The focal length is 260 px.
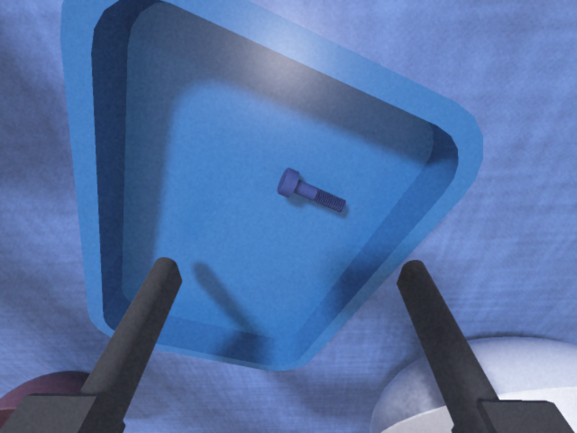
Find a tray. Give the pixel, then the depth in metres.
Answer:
(219, 159), 0.107 metres

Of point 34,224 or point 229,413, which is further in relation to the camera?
point 229,413

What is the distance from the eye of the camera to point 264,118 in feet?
0.320

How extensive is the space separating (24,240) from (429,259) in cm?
21.7

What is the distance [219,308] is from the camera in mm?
167

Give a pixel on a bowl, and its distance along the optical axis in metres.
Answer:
(502, 370), 0.136 metres

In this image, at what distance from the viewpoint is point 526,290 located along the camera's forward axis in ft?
0.516

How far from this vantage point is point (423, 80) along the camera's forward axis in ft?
0.302

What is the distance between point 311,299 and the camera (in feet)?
0.527

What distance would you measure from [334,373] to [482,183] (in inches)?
7.47

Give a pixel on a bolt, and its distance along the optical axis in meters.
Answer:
(307, 190), 0.106 meters

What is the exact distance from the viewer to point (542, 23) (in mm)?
82

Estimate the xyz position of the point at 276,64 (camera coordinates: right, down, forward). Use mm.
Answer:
(-4, -50, 87)

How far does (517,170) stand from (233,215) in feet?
0.409

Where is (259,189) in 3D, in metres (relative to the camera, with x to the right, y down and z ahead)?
(-0.013, -0.012, 0.116)

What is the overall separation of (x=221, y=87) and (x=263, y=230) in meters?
0.065

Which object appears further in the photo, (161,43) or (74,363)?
(74,363)

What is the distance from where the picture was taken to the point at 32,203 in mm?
125

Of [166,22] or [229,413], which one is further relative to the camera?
[229,413]

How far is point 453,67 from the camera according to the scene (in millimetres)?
89
